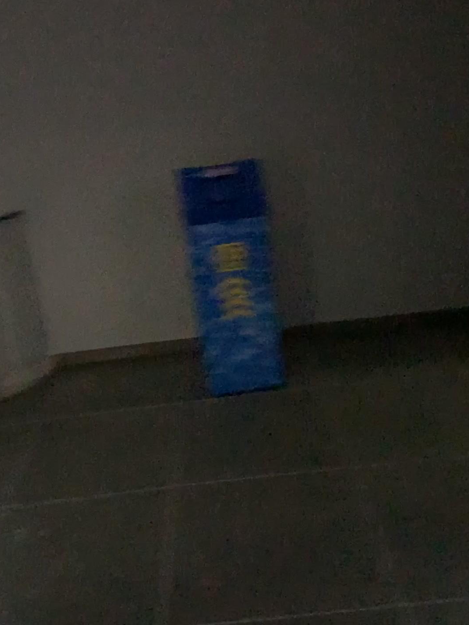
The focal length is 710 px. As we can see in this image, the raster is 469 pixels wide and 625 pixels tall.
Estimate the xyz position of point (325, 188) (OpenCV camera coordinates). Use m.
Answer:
(0.48, -0.66, 3.78)

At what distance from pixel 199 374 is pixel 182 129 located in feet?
4.20

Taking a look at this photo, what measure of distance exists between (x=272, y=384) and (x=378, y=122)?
58.0 inches

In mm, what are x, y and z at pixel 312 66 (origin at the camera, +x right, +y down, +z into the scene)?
(394, -1252, 3582)

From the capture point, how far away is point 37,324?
3.96 m

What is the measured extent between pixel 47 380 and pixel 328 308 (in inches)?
63.2

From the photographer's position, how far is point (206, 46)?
11.6 feet

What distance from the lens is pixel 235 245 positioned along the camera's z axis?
3.17m

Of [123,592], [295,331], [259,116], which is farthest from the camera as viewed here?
[295,331]

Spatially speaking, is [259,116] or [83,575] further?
[259,116]

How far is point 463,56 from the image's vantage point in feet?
11.8

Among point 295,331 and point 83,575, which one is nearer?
point 83,575

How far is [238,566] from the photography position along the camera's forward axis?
2.18m

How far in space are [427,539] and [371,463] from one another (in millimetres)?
470

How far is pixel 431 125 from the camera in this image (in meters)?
3.70

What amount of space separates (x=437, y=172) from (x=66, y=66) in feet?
6.59

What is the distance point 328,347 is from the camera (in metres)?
3.79

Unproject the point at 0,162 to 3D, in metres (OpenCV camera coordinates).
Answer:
(-1.24, -0.79, 3.67)

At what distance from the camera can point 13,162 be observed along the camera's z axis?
3.67m

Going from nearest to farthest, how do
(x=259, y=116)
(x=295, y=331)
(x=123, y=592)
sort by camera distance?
(x=123, y=592) → (x=259, y=116) → (x=295, y=331)

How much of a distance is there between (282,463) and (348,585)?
0.72 metres

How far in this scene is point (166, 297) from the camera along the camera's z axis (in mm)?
3949
